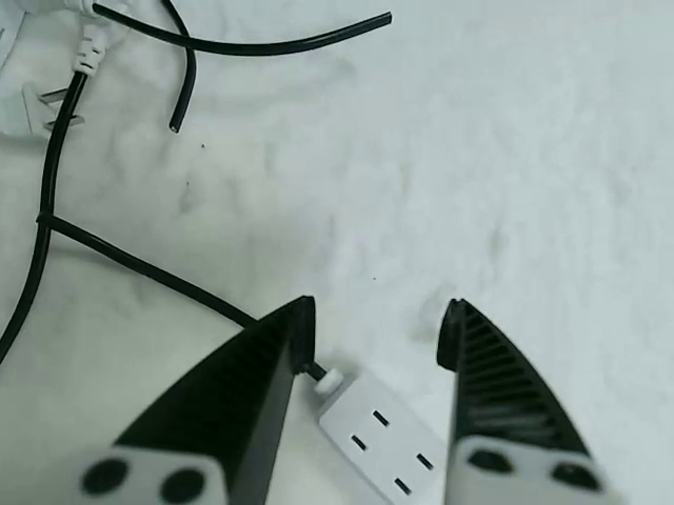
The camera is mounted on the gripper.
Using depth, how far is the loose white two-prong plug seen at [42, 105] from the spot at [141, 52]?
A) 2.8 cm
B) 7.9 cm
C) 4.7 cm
C

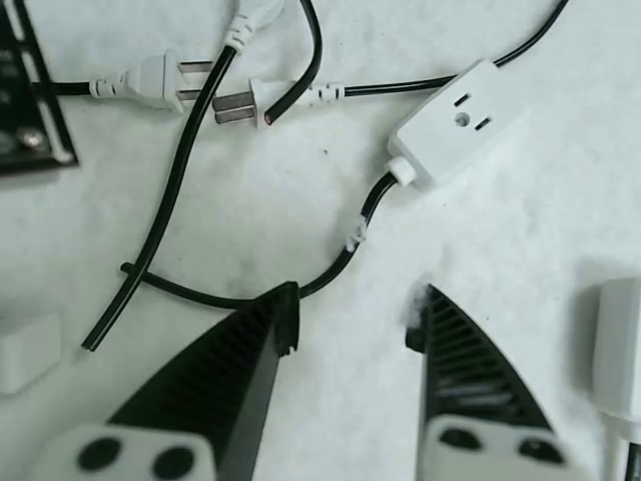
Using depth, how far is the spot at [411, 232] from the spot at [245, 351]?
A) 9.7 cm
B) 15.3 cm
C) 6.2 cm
A

